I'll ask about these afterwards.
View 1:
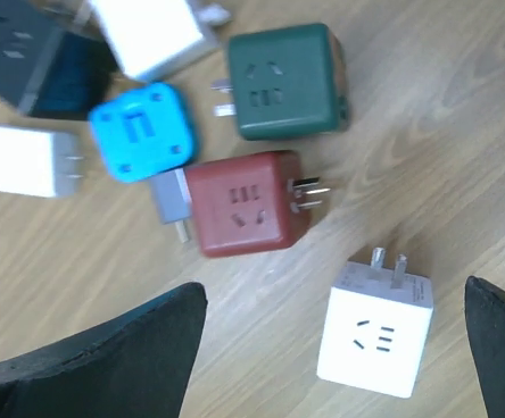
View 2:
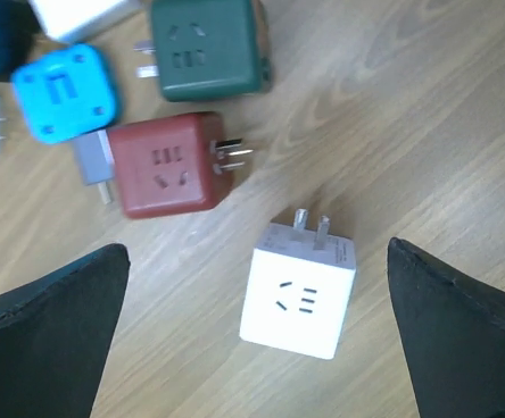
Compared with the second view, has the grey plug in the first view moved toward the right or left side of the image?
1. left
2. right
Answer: 2. right
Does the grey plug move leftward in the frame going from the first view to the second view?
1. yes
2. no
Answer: 1. yes
